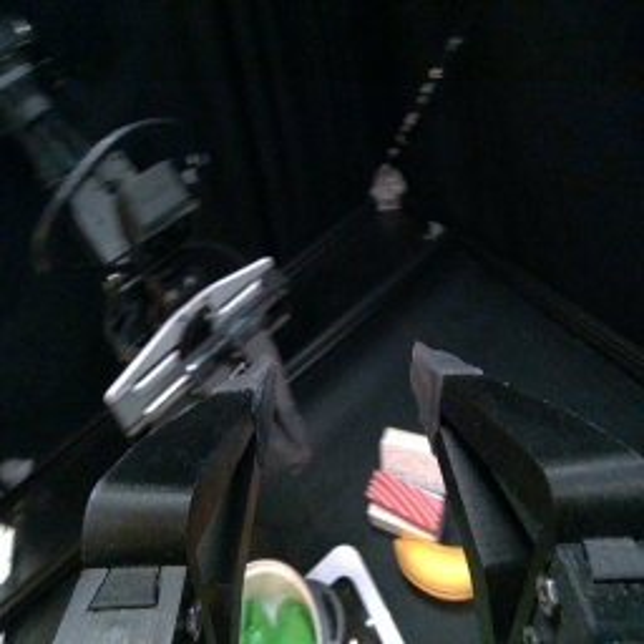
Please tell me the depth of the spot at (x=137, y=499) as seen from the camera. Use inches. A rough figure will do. 3
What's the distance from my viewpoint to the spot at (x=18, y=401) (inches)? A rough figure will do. 24
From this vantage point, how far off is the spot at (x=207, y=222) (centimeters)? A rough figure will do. 67
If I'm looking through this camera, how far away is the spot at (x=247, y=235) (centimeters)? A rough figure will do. 71
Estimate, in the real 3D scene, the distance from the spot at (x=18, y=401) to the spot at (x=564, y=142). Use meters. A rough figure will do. 0.80
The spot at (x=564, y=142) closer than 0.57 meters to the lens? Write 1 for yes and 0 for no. 1
